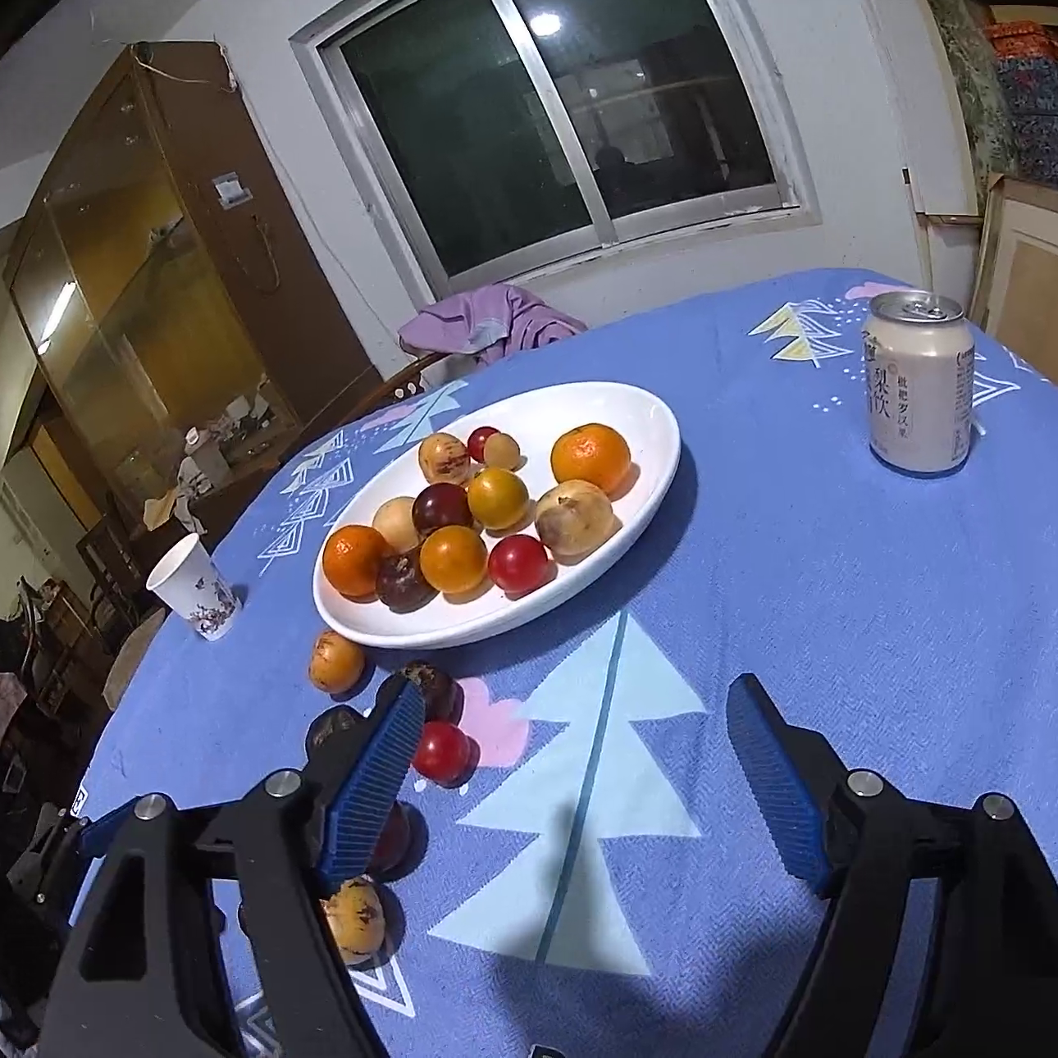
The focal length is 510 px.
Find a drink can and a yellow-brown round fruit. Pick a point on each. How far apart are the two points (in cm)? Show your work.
Drink can: pixel (918, 338), depth: about 18.7 cm
Yellow-brown round fruit: pixel (499, 497), depth: about 29.7 cm
Difference across the image: about 22.2 cm
Depth difference = 29.7 - 18.7 = 11.0 cm
Distance = sqrt(difference across the image^2 + depth difference^2) = sqrt(22.2^2 + 11.0^2) = 24.8 cm
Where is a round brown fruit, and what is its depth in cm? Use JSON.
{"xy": [444, 460], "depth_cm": 36.1}
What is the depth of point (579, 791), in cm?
18.2
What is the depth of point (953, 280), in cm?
97.6
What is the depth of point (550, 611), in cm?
25.9
